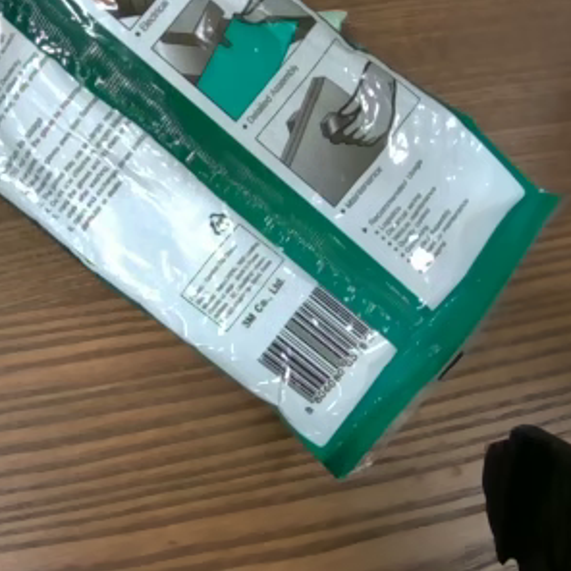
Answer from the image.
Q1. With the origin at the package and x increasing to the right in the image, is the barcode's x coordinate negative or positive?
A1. positive

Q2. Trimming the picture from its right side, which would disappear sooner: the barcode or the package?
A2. the barcode

